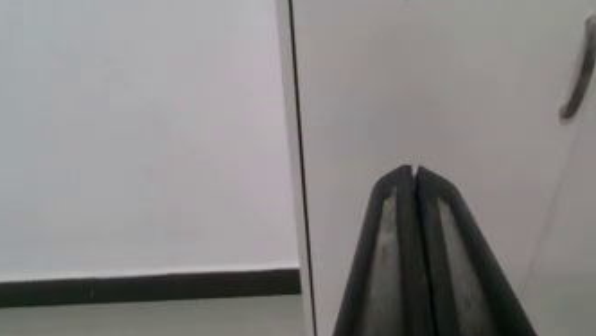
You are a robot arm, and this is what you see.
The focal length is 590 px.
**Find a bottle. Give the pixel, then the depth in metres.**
No bottle in view, so I can't say.

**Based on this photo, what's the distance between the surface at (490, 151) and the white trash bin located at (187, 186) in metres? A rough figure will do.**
I'd need a view that shows the white trash bin, and this one doesn't.

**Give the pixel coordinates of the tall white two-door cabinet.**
(512, 97)

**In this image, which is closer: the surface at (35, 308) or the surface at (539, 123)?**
The surface at (539, 123), I think.

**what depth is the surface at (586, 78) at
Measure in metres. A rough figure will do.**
0.46 meters.

